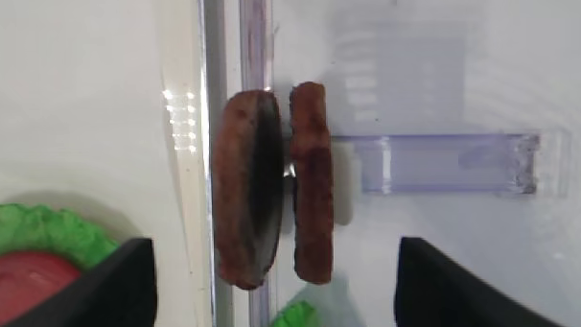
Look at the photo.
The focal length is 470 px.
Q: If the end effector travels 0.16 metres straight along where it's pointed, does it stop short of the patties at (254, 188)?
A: nope
